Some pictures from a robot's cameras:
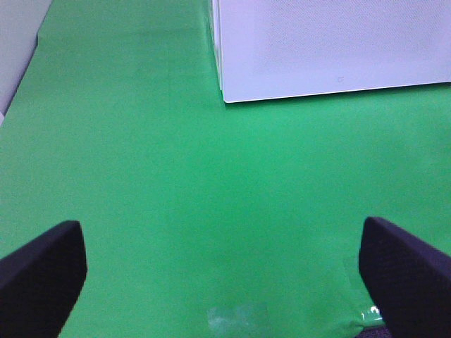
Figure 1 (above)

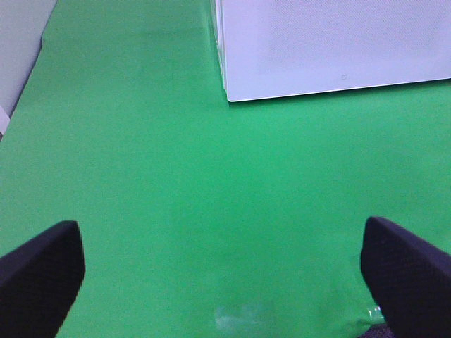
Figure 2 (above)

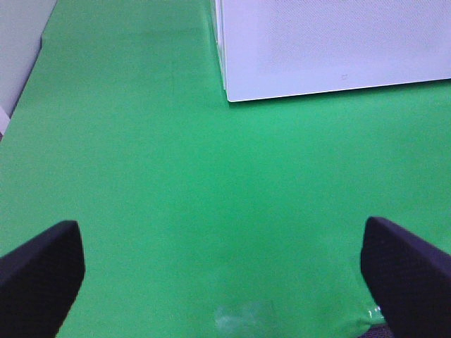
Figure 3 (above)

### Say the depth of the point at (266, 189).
Approx. 44.8 cm.

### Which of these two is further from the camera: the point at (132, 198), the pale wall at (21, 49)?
The pale wall at (21, 49).

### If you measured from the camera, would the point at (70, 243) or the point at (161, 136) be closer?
The point at (70, 243).

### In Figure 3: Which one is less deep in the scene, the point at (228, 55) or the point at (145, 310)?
The point at (145, 310).

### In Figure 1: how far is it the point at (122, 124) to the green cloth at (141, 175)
Approx. 10.7 cm.

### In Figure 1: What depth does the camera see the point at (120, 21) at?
Approx. 72.8 cm.

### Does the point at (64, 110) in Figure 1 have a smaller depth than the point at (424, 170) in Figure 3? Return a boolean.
False

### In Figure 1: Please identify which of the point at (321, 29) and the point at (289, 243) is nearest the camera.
The point at (289, 243).

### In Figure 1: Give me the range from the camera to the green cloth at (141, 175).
Approx. 46.8 cm.

